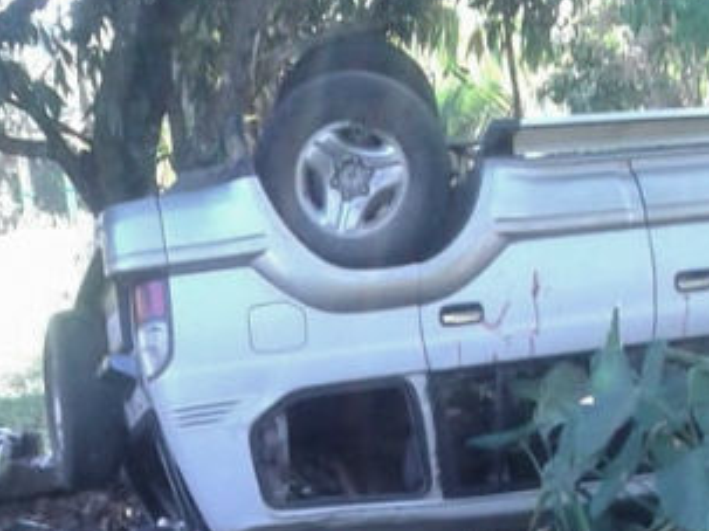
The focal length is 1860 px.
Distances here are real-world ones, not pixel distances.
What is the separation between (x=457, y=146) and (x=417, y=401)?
1400 millimetres

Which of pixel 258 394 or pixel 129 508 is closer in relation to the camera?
pixel 258 394

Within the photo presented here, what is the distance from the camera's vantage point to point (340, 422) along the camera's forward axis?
301 inches

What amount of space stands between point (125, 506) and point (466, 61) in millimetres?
3247

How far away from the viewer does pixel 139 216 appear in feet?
24.0

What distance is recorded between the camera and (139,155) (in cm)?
943

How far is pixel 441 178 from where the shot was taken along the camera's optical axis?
24.6 ft

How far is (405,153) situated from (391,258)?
1.45ft

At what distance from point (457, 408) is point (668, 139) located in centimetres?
148

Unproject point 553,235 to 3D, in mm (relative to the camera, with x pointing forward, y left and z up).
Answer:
(7439, -794, 121)

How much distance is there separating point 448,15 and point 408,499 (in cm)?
335

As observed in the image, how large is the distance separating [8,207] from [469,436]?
9.96ft

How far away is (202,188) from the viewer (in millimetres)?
7494

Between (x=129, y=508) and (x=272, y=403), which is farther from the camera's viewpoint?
(x=129, y=508)

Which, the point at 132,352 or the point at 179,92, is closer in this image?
the point at 132,352

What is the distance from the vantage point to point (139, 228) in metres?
7.28

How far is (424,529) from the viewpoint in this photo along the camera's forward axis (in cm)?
748

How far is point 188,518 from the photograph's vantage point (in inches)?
299

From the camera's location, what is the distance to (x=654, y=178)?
25.0 ft

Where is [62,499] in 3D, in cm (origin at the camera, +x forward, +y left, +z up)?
(943, 149, -119)

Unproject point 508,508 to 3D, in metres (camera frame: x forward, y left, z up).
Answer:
(7.51, -0.62, -0.98)
